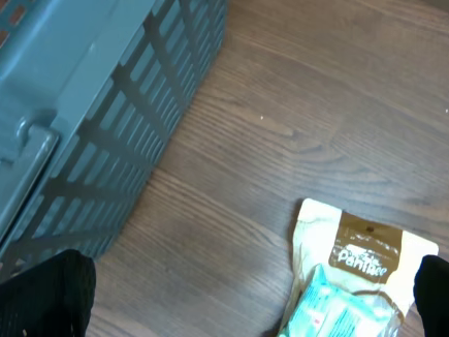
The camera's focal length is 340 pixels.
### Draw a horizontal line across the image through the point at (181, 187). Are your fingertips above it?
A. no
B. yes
A

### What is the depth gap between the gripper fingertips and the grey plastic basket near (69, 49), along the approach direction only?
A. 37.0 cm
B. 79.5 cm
A

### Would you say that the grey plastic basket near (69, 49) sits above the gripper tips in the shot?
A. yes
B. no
A

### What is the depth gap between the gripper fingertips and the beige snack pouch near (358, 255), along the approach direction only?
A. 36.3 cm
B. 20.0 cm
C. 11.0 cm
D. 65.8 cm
B

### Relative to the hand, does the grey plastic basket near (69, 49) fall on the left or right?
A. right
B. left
B

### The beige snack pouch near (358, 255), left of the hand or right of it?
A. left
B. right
B

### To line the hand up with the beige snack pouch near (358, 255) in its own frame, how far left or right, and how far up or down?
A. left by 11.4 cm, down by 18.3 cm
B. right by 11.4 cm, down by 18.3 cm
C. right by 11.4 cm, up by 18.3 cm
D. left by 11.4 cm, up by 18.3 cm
B

